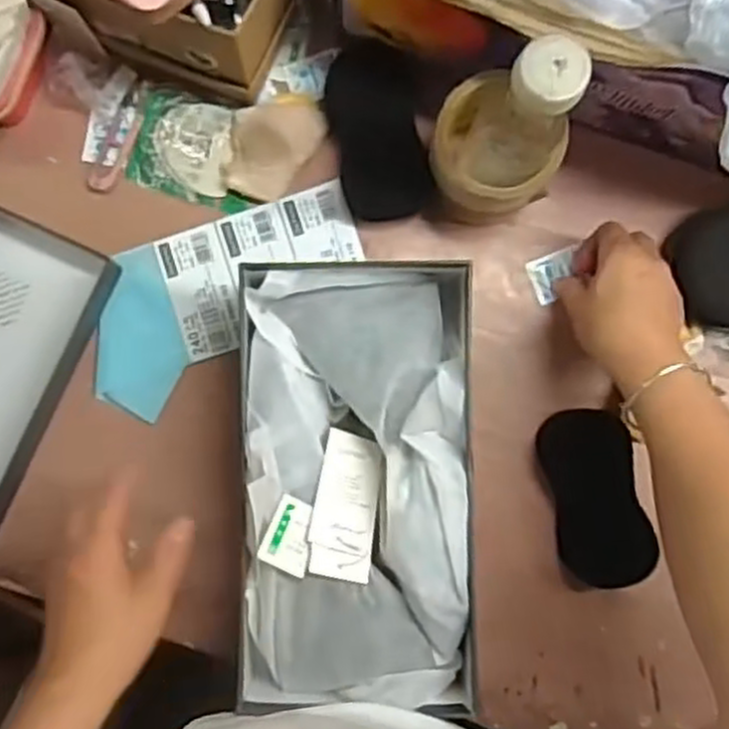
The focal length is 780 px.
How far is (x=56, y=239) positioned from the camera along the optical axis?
0.598 metres

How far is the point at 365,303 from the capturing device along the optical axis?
541 millimetres

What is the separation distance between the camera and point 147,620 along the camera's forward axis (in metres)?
0.442

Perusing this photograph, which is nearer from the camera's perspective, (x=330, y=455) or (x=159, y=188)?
(x=330, y=455)

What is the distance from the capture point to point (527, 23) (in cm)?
48.2

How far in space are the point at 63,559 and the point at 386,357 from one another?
242 millimetres

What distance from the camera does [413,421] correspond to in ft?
1.656

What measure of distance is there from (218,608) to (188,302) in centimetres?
23.7

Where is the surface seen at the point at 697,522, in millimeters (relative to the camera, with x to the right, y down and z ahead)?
(175, 85, 431)

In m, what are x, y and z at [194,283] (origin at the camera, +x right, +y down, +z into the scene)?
(-0.135, -0.062, 0.602)

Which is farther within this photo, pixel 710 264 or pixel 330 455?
pixel 710 264

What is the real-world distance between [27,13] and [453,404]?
0.405 m

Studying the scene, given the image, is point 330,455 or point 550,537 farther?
point 550,537

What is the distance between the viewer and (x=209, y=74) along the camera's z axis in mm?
576

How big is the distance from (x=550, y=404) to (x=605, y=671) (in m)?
0.204

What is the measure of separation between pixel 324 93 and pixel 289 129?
42 mm

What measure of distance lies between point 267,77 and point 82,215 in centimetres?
18.1

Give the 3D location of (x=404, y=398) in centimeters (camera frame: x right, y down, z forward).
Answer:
(2.4, 2.3, 51.8)

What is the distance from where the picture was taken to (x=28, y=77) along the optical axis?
1.868ft

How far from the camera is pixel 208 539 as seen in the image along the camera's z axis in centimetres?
59.7

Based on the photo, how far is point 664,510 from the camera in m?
0.460
